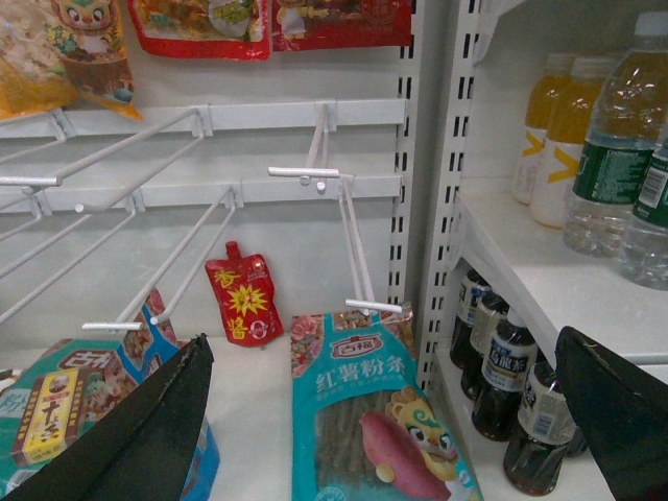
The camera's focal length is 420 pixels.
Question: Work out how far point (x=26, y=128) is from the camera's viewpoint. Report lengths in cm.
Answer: 49.1 cm

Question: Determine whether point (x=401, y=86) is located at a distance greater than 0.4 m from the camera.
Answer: yes

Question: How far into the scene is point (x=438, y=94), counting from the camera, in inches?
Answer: 22.3 in

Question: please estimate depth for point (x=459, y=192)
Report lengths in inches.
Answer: 24.0 in

